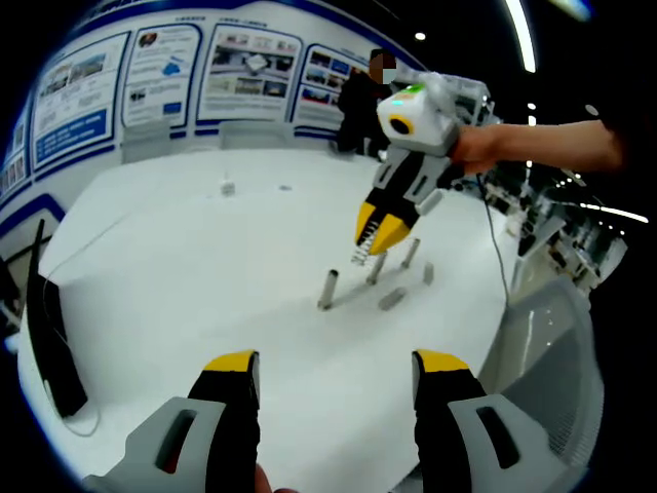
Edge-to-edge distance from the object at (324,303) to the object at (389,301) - 2.8 inches
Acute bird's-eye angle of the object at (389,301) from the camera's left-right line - 42 degrees
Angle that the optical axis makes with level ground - 33 degrees
